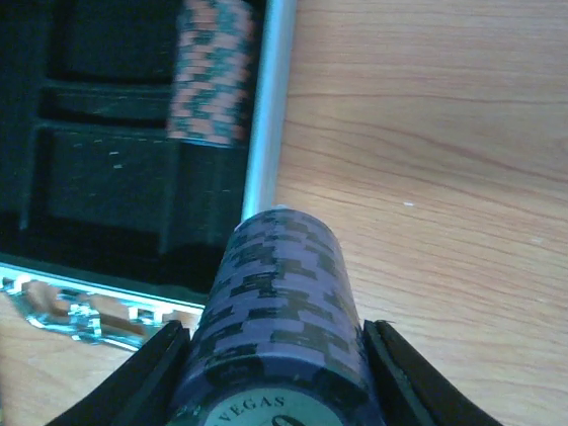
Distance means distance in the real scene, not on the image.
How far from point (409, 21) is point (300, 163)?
9.1 cm

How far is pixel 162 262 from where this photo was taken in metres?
0.218

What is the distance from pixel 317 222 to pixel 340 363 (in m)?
0.054

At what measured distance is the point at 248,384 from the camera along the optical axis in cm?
6.8

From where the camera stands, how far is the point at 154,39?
0.228 metres

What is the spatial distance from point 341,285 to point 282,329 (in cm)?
2.8

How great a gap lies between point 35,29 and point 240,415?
0.277 metres

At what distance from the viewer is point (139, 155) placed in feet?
0.759

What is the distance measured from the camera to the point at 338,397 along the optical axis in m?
0.069

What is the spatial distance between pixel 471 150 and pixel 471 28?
0.060 m

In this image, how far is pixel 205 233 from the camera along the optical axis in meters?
0.221

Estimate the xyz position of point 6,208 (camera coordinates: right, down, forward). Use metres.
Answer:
(-0.180, -0.003, 0.250)

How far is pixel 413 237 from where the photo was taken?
0.660 feet

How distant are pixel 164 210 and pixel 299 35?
0.404ft

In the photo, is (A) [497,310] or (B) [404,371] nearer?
(B) [404,371]

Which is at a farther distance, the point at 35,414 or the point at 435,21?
the point at 35,414

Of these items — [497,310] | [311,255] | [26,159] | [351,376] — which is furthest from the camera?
[26,159]

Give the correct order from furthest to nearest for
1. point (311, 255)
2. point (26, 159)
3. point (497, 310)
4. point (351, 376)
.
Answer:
point (26, 159), point (497, 310), point (311, 255), point (351, 376)

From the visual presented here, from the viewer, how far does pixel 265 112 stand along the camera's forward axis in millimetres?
186

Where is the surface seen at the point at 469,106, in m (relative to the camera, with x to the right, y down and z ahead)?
(0.091, -0.052, 0.194)

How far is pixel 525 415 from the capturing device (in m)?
0.189

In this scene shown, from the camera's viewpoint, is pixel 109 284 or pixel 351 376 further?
pixel 109 284

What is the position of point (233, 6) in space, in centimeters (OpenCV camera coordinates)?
(-2.4, -9.8, 18.4)
